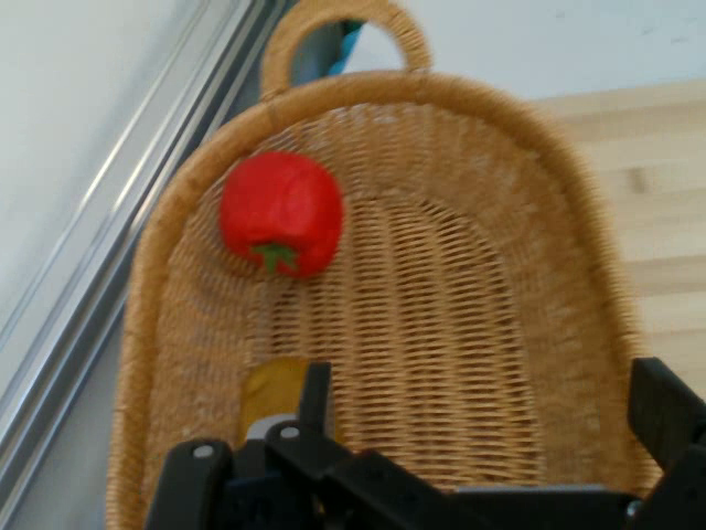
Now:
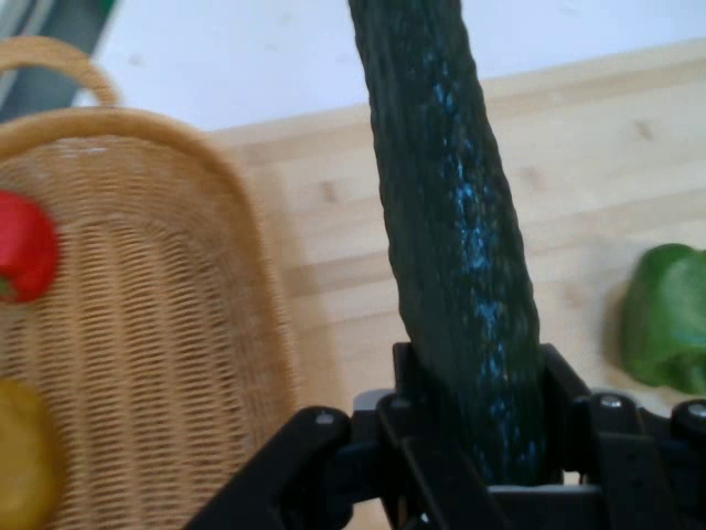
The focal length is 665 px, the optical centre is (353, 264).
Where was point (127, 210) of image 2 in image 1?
[404, 186]
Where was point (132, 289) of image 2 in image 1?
[409, 273]
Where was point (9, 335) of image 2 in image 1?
[277, 309]
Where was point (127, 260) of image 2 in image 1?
[403, 240]
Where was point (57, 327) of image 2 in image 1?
[329, 306]
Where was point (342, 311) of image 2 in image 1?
[650, 325]
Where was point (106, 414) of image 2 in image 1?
[381, 407]
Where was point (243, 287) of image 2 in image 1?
[541, 284]
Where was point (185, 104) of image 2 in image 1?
hidden
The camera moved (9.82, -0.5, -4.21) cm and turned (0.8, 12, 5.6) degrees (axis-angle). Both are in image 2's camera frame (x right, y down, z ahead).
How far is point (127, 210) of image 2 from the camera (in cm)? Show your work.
Same point in image 1: (404, 186)
Lens distortion: small
With the camera's turn undone = (404, 186) rotated by (-0.8, -12, -5.6) degrees = (257, 197)
Disparity in x = 257 - 127 = 130 px
Pixels from centre = 257 - 353 = -96 px
Depth = (focal length * move right - pixels from centre * move ahead) / disparity = (665 * 9.82 - (-96) * (-4.21)) / 130 = (6530.3 - 404.16) / 130 = 6126.14 / 130 = 47.1 cm
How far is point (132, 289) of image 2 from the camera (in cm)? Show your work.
Same point in image 1: (409, 273)
Lens distortion: small
With the camera's turn undone = (409, 273) rotated by (-0.8, -12, -5.6) degrees = (270, 284)
Disparity in x = 270 - 132 = 138 px
Pixels from centre = 270 - 353 = -83 px
Depth = (focal length * move right - pixels from centre * move ahead) / disparity = (665 * 9.82 - (-83) * (-4.21)) / 138 = (6530.3 - 349.43) / 138 = 6180.87 / 138 = 44.8 cm
